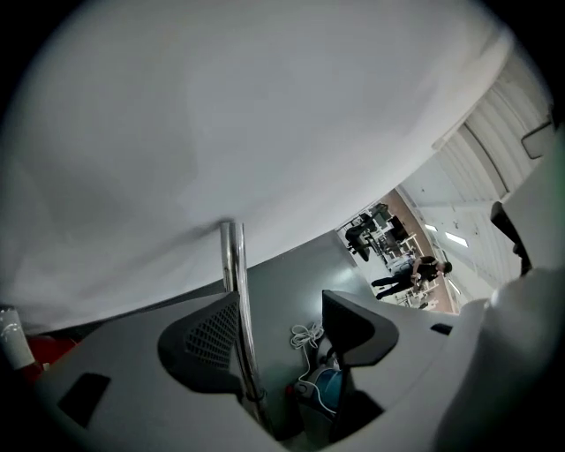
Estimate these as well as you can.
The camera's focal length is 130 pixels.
Tell me the distance from the camera to the point at column 357, row 244. (in feet) 6.5 feet
